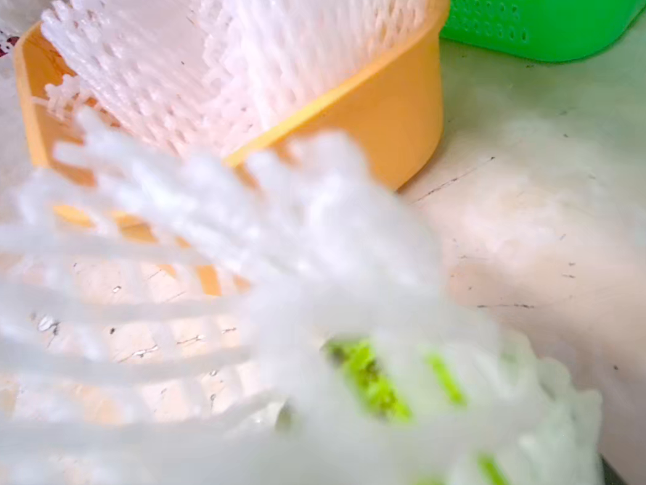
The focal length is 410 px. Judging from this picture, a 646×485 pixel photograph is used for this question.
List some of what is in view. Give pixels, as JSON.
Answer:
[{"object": "white foam net", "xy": [383, 480]}]

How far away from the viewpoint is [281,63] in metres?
0.147

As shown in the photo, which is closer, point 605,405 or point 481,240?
point 605,405

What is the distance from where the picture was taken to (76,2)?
20.5 cm

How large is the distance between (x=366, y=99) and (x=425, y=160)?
0.049 m

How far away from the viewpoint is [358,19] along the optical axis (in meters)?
0.138

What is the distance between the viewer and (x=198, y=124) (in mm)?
203

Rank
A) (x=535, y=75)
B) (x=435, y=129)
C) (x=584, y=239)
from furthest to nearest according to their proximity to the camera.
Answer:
1. (x=535, y=75)
2. (x=435, y=129)
3. (x=584, y=239)

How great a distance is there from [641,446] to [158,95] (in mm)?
219

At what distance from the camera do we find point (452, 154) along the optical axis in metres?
0.189

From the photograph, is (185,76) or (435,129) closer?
(435,129)

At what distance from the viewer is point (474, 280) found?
0.480ft

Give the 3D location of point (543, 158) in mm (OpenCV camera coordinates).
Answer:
(98, -35, 169)

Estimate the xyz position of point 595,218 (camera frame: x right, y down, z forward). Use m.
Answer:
(0.104, -0.008, 0.142)

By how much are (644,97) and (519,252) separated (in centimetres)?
10.3

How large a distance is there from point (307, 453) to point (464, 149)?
0.523 ft

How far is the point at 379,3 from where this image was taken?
13.7 cm

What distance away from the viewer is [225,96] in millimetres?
203
